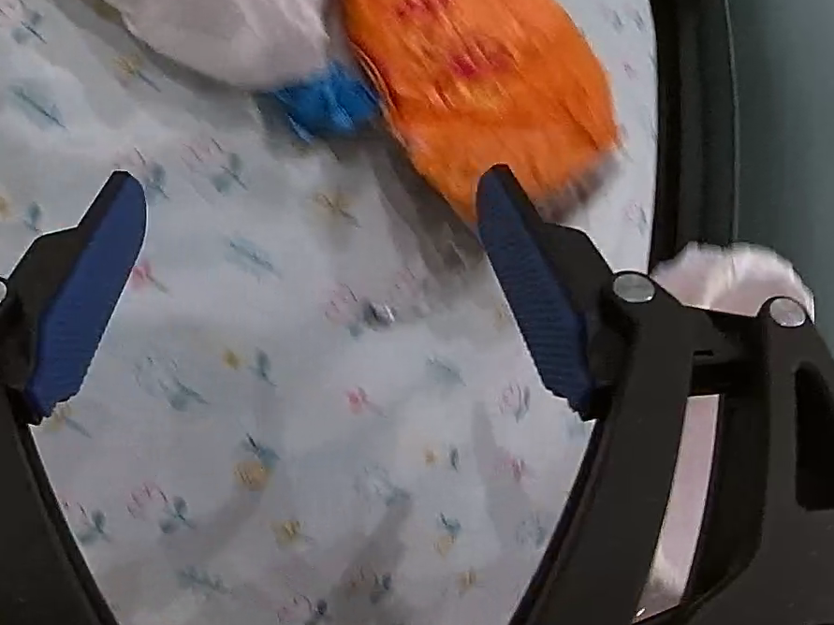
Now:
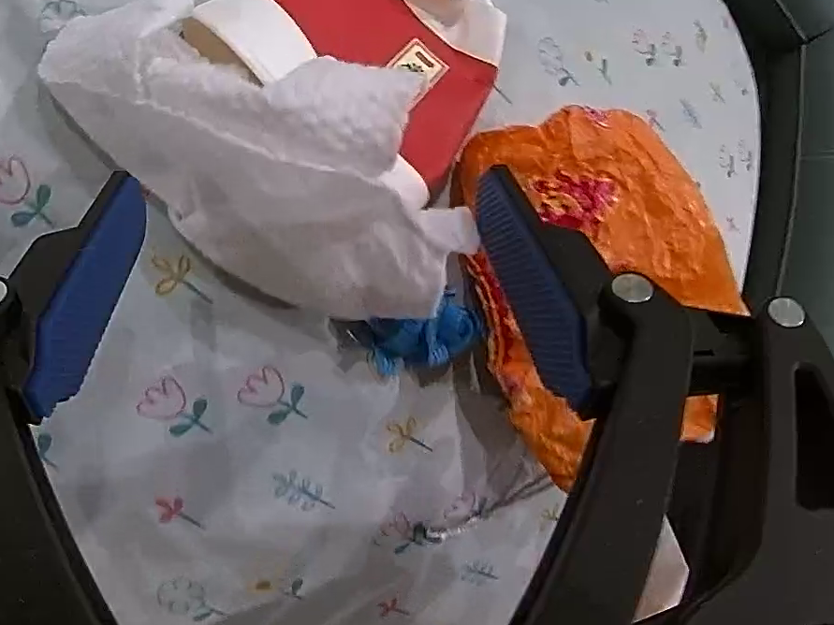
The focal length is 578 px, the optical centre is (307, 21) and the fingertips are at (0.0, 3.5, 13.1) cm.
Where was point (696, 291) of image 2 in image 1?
[556, 61]
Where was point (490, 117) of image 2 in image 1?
out of view
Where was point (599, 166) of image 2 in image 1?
out of view
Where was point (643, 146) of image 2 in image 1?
out of view
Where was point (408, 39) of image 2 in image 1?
out of view
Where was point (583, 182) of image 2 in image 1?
out of view
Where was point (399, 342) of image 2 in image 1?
[306, 107]
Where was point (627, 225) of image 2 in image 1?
[475, 2]
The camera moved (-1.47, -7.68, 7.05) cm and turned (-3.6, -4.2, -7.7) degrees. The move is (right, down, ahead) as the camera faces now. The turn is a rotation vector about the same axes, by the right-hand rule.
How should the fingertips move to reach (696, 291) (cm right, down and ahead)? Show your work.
In image 1: (556, 61)
Lens distortion: too large to triangulate
Depth by eye ≈ 14.2 cm
Right of the camera ≈ 12.8 cm
Down from the camera ≈ 8.9 cm
Offset = (right, down, depth) − fingertips = (12.8, 8.9, 14.2) − (0.0, 3.5, 13.1) = (12.8, 5.4, 1.1) cm
Between the fingers? no
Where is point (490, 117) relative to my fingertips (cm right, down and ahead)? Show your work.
In image 1: out of view, so can't triangulate
Depth by eye ≈ 21.3 cm
Right of the camera ≈ 7.1 cm
Down from the camera ≈ 3.7 cm
Offset = (right, down, depth) − fingertips = (7.1, 3.7, 21.3) − (0.0, 3.5, 13.1) = (7.1, 0.2, 8.2) cm
Between the fingers? no
